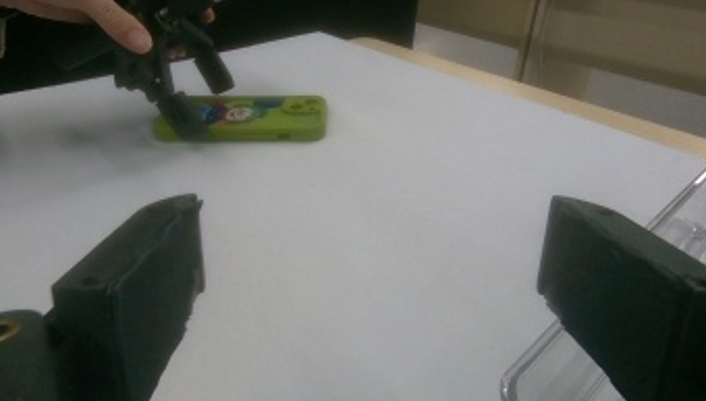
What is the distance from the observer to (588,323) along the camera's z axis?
86 millimetres

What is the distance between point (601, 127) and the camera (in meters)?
0.423

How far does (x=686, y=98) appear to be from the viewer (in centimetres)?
144.4

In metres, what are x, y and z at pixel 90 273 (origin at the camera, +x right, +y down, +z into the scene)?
(-0.038, 0.010, 0.063)

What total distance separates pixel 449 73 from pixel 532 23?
51.28 inches

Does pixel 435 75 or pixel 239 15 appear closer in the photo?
pixel 435 75

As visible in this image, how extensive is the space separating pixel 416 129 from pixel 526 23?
4.999 feet

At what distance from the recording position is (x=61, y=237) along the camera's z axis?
0.273 m

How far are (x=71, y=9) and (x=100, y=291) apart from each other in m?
0.357

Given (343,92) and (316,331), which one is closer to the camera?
(316,331)

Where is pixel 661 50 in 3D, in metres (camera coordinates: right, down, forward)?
(0.959, -0.467, 1.431)

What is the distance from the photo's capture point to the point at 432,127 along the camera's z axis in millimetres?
419

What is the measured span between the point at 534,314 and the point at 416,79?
34.9 cm

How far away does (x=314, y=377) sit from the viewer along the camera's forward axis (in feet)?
0.655

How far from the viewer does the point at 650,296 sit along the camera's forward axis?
7.2 centimetres

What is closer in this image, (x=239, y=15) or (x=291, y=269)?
(x=291, y=269)

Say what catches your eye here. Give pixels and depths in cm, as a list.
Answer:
- case [250,115]: 39.4 cm

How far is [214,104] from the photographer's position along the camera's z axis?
1.344 feet
